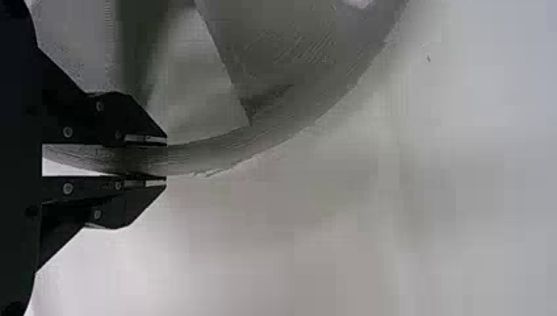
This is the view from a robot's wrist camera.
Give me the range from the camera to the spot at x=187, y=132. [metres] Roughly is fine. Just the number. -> 0.17
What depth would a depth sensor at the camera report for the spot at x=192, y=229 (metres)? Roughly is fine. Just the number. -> 0.19
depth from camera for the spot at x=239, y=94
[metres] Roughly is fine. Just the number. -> 0.17
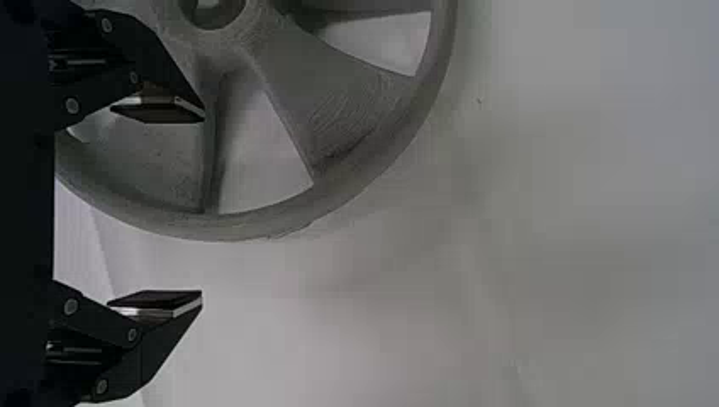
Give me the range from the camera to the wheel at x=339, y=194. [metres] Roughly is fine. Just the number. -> 0.21
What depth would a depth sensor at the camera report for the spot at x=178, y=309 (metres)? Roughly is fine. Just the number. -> 0.13
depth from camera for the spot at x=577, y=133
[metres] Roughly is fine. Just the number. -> 0.23
